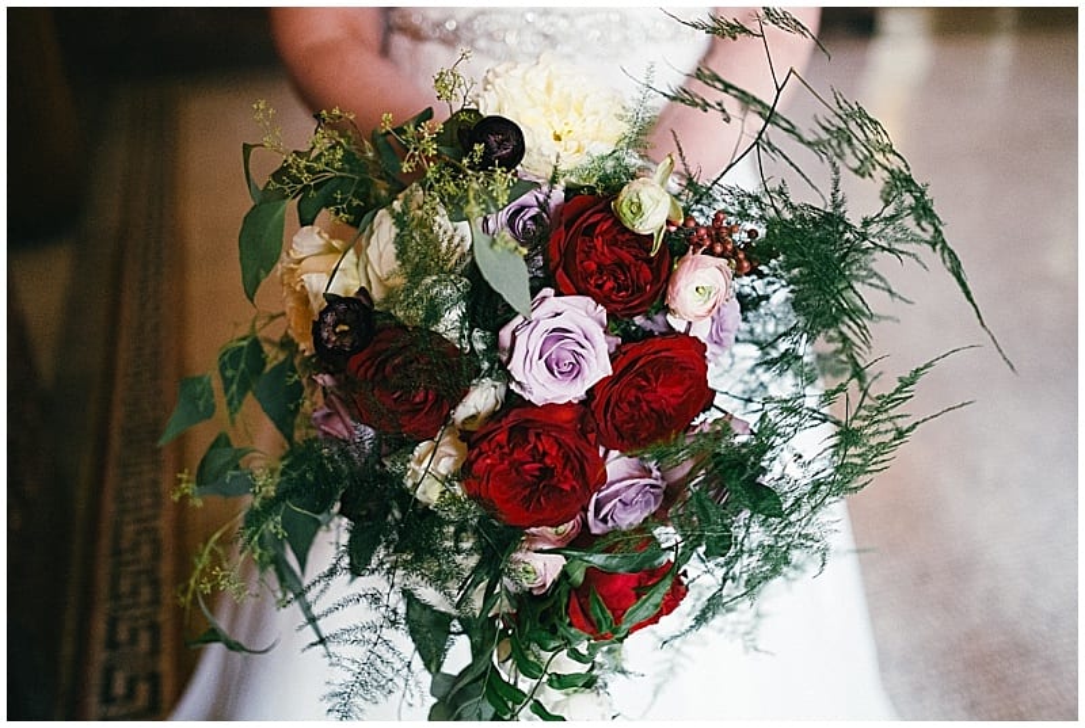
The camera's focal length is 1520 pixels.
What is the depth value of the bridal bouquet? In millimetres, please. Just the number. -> 842
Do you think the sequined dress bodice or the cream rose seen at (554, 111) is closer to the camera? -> cream rose
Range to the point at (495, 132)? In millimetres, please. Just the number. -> 866
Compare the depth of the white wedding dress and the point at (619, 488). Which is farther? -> white wedding dress
